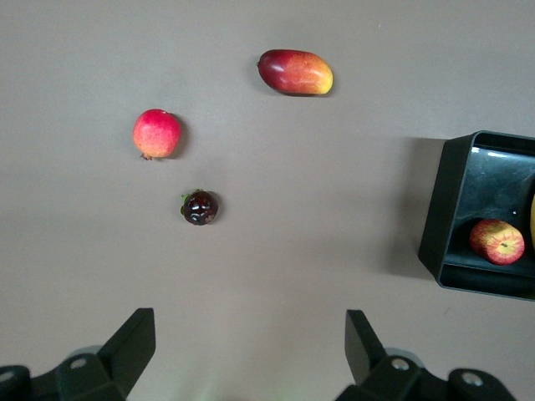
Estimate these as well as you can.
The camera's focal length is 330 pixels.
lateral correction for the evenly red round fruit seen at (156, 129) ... left
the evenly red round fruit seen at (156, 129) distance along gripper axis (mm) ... 365
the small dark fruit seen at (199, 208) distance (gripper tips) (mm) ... 407
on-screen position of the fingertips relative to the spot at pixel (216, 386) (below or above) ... above
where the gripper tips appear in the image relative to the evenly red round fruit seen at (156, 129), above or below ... below
